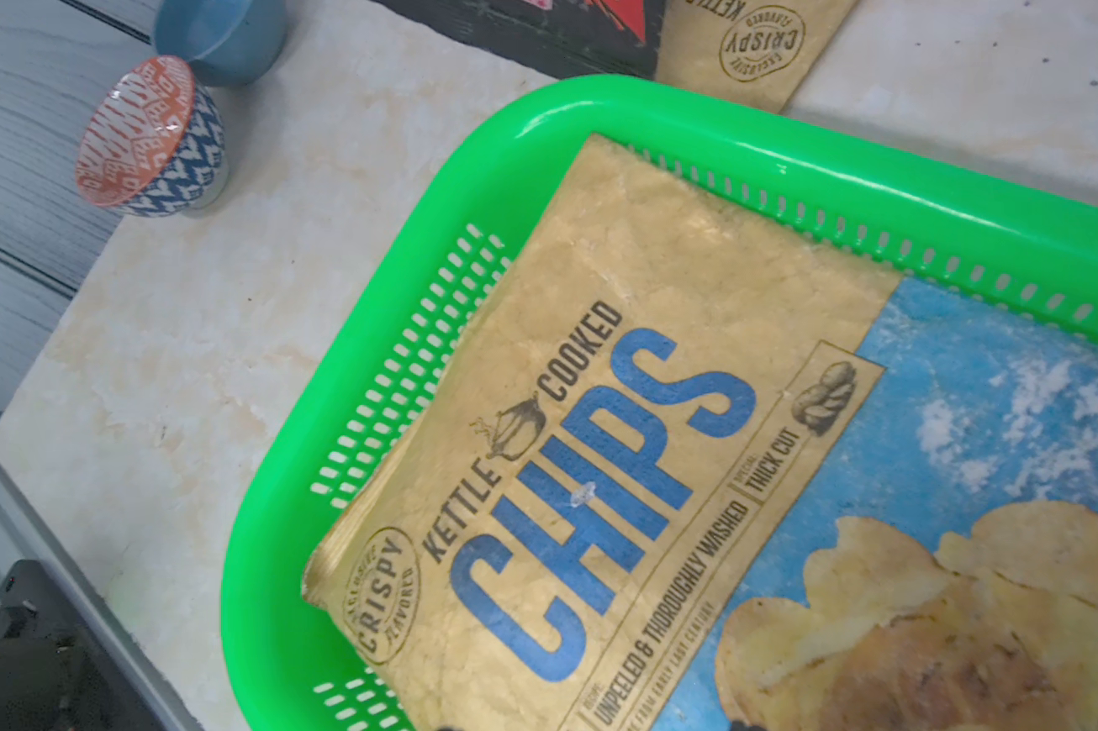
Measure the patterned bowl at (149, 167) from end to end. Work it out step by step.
True size ≈ 11.5 cm
Opposite edges: (140, 64), (155, 216)
Size in pixels = √((155 - 140)² + (216 - 64)²) = 153 px
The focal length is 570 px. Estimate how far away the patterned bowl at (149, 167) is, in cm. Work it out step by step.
Distance = focal length · true size / size in pixels = 570 · 11.5 / 153 = 42.8 cm
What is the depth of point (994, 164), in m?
0.253
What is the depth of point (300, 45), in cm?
45.2
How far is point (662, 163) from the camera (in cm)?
21.6
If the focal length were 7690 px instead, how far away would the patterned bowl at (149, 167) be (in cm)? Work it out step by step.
Distance = focal length · true size / size in pixels = 7690 · 11.5 / 153 = 578.0 cm
